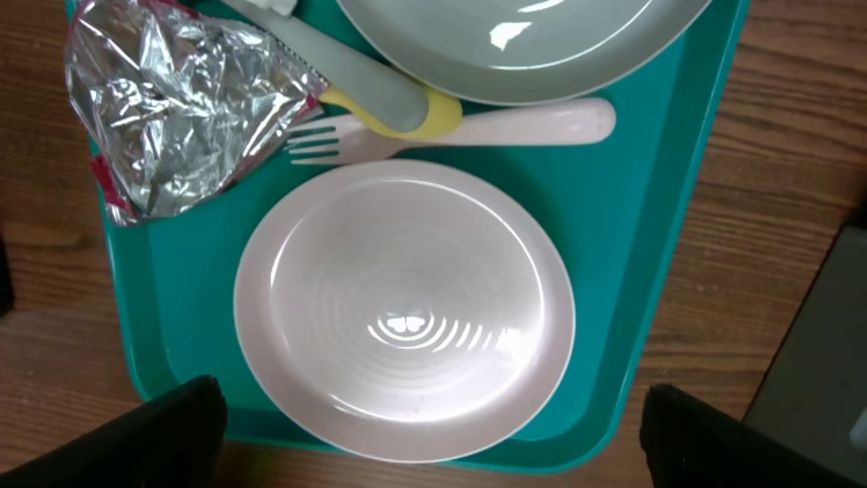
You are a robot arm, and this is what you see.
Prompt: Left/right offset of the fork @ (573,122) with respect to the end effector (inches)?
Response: 2.6 in right

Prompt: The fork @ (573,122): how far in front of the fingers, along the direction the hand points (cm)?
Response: About 14.5 cm

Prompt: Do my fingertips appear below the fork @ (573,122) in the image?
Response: Yes

